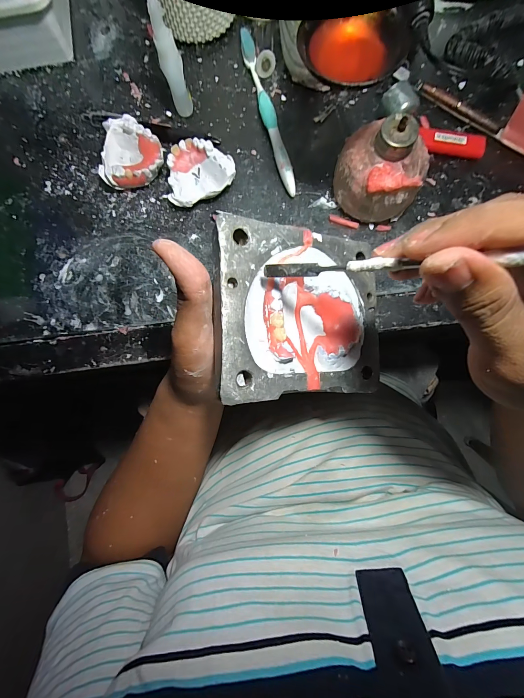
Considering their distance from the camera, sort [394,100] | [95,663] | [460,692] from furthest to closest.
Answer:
1. [394,100]
2. [95,663]
3. [460,692]

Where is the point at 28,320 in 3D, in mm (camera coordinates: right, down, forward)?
(-222, -27, 280)

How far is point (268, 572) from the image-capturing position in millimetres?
200

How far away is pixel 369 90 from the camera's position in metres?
0.304

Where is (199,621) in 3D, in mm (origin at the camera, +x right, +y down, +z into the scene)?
(-39, 169, 182)

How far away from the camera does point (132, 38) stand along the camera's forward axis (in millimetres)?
321

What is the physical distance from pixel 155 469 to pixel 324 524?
0.154 metres

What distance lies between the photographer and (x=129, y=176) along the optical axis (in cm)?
27.7

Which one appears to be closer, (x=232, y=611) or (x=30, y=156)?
(x=232, y=611)

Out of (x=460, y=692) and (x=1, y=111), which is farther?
(x=1, y=111)

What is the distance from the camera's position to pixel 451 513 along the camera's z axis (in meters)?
0.227

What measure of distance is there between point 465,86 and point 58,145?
423 millimetres

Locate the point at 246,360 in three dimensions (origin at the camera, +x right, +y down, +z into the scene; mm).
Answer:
(-9, 7, 179)

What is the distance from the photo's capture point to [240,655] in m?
0.162

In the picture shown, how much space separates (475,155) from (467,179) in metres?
0.021

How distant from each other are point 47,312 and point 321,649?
0.331 m

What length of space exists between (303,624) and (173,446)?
154 mm

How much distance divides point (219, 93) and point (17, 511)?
1.084 m

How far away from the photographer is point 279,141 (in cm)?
29.0

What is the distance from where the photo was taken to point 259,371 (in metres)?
0.183

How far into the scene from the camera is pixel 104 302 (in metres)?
0.282

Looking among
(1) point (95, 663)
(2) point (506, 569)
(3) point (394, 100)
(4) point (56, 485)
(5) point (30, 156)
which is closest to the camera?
(2) point (506, 569)
